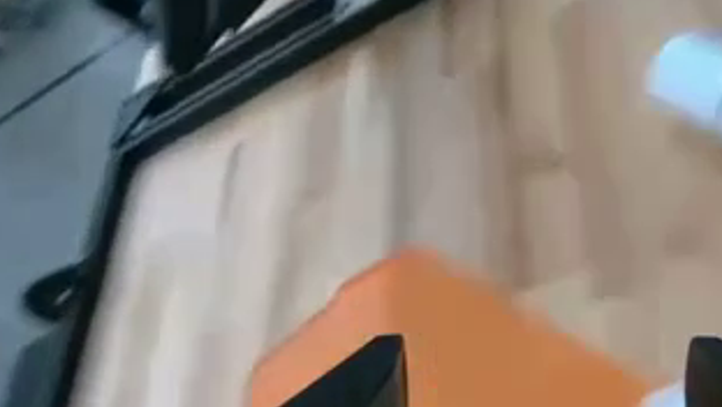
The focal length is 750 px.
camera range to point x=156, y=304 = 62.5 centimetres
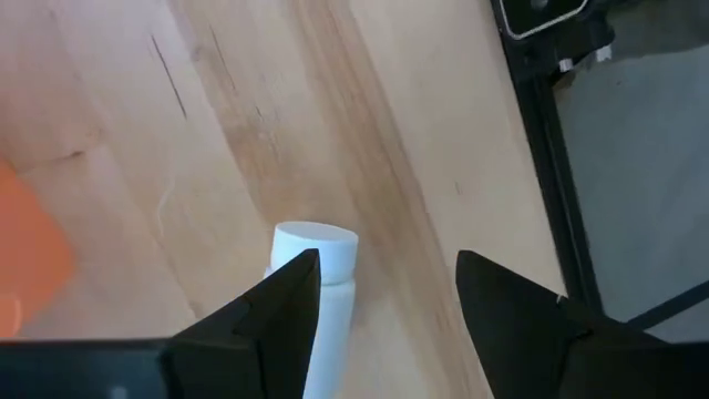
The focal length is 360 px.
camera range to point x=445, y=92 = 17.4 centimetres
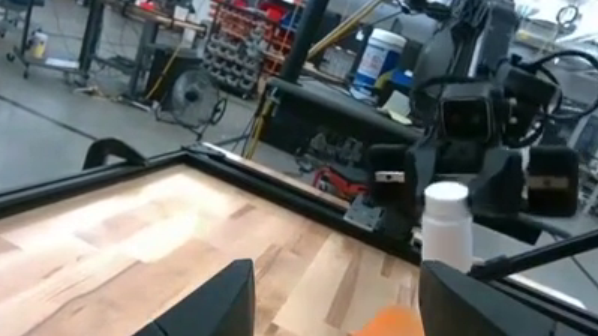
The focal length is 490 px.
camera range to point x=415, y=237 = 78.8 centimetres
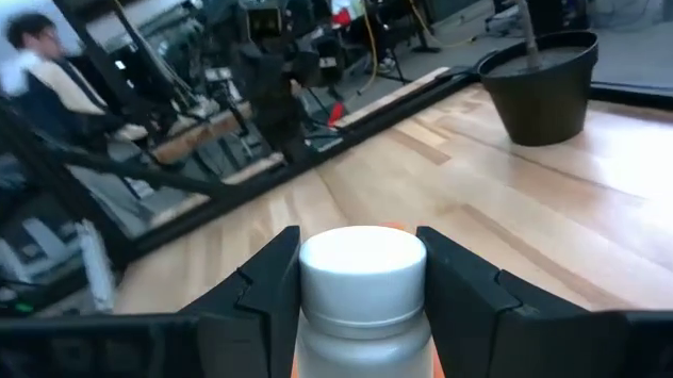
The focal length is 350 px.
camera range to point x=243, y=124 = 154.0 centimetres
